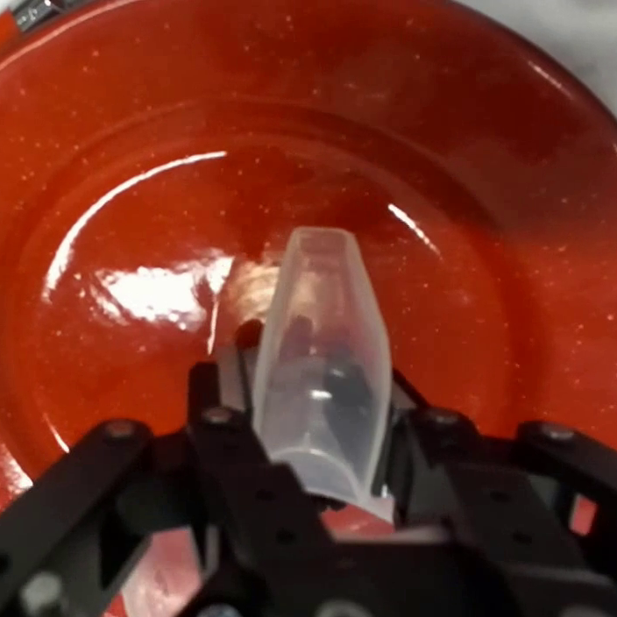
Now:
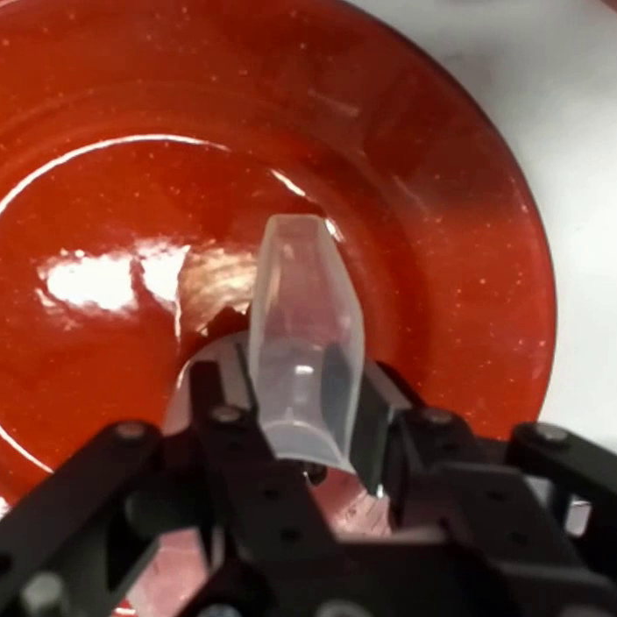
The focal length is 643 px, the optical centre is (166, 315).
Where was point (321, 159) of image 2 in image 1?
[428, 179]
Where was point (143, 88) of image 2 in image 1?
[236, 101]
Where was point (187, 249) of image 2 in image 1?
[273, 271]
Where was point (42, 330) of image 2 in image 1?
[115, 349]
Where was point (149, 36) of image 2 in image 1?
[247, 46]
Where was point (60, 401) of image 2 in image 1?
hidden
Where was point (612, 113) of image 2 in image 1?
out of view
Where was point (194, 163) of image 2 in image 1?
[285, 180]
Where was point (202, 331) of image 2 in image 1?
hidden
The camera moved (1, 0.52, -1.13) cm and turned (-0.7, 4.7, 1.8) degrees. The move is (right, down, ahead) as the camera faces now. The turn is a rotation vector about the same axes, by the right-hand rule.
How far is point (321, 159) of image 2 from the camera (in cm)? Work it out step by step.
Match in image 1: (428, 179)
Lens distortion: small
Without the rotation = (428, 179) rotated by (0.7, -4.7, -1.8) degrees = (365, 168)
Shift in x = 365 − 321 = 44 px
Pixels from centre = 365 − 166 = 199 px
Depth = (focal length × move right − pixels from centre × move ahead) ÷ shift = (643 × 1 − 199 × (-1.13)) ÷ 44 = (643 − (-224.87)) ÷ 44 = 867.87 ÷ 44 = 19.7 cm
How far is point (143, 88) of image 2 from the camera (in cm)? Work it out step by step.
Match in image 1: (236, 101)
Lens distortion: small
Without the rotation = (236, 101) rotated by (0.7, -4.7, -1.8) degrees = (176, 92)
Shift in x = 176 − 143 = 33 px
Pixels from centre = 176 − 166 = 10 px
Depth = (focal length × move right − pixels from centre × move ahead) ÷ shift = (643 × 1 − 10 × (-1.13)) ÷ 33 = (643 − (-11.3)) ÷ 33 = 654.3 ÷ 33 = 19.8 cm
